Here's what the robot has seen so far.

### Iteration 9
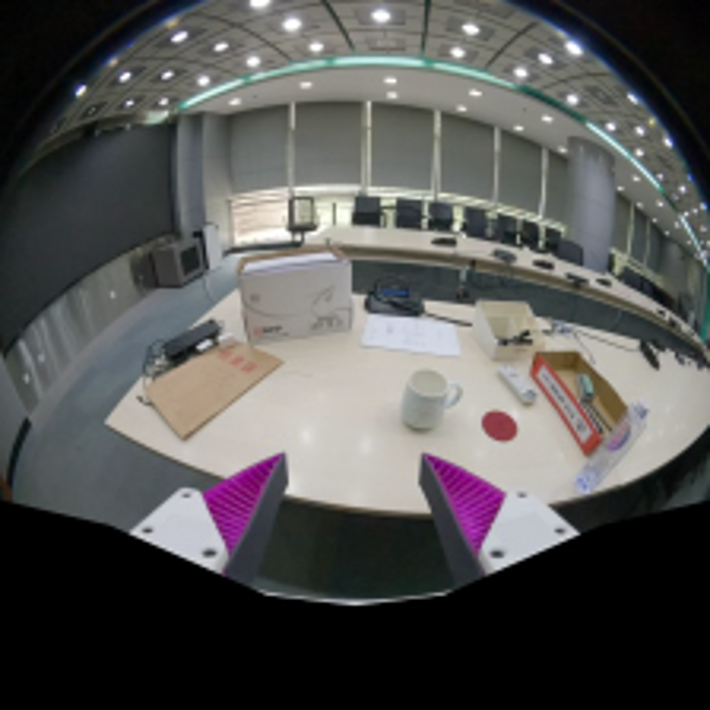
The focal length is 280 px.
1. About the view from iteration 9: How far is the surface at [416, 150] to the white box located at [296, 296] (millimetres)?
~5169 mm
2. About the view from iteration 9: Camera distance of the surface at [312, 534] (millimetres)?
~1021 mm

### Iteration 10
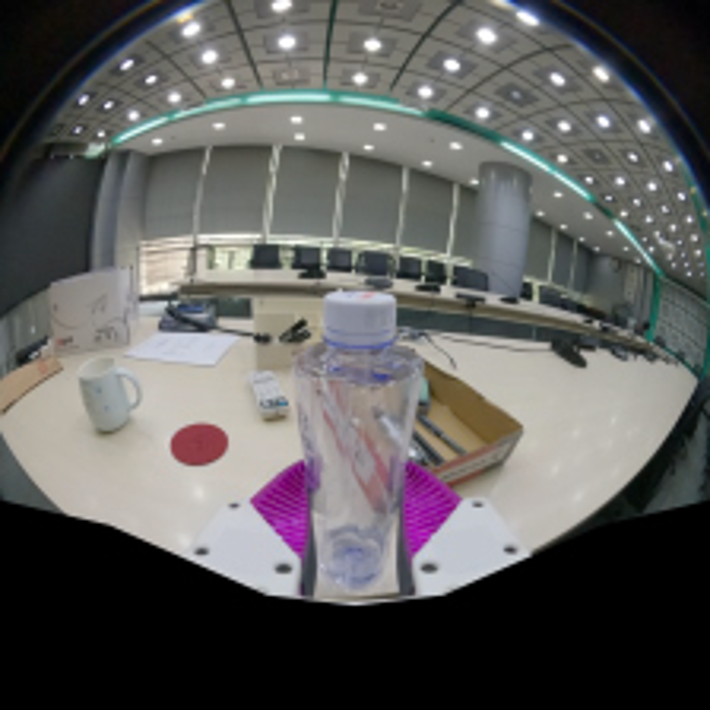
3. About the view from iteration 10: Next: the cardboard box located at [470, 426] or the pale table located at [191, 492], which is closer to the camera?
The pale table
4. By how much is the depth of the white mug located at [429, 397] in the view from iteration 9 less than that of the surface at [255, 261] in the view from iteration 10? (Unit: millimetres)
3949 mm
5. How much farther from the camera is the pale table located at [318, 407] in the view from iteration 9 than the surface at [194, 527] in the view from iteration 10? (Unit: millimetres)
387 mm
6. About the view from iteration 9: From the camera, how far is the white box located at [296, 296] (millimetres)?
~741 mm
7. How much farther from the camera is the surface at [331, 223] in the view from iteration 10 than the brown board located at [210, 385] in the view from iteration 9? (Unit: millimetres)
4377 mm
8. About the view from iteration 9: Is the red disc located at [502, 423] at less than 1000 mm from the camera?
Yes
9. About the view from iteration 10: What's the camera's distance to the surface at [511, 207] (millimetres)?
~3505 mm
